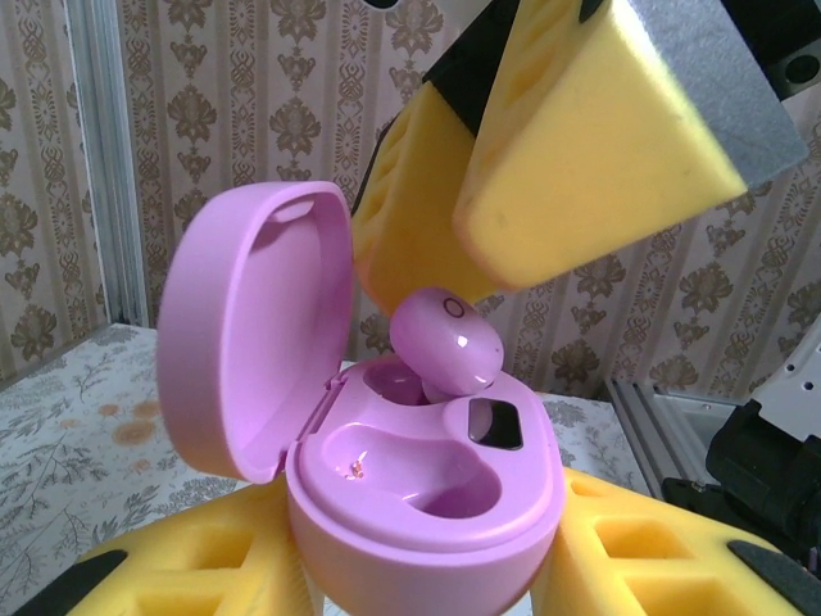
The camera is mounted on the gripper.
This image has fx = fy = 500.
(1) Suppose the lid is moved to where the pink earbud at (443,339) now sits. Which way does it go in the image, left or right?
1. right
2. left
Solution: 1
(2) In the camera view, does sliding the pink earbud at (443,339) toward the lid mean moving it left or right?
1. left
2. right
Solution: 1
